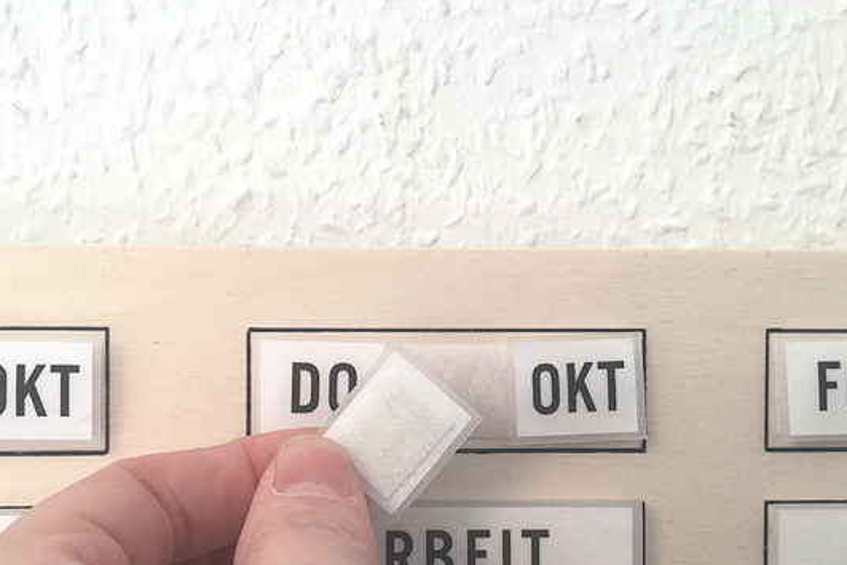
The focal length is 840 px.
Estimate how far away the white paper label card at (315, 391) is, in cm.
15.2
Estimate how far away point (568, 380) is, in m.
0.154
